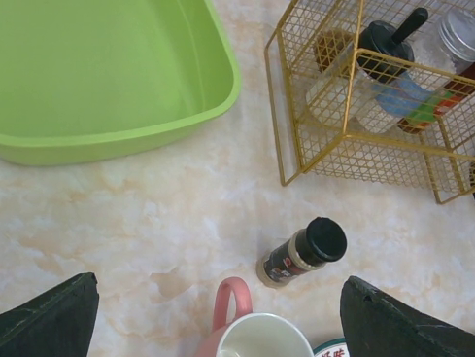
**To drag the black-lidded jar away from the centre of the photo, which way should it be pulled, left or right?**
Right

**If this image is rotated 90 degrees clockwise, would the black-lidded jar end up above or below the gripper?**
Below

